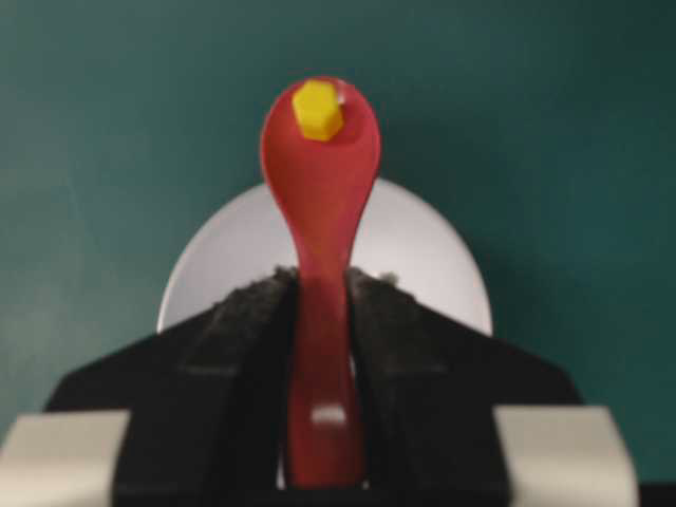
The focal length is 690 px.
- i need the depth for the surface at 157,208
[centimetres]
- I'd say 40.9 cm.
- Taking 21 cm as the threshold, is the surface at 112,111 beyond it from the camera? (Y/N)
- Y
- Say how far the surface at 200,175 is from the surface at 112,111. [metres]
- Best guess: 0.074 m.
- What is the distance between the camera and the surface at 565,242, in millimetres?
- Close to 379 mm.
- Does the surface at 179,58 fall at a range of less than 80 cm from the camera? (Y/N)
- Y
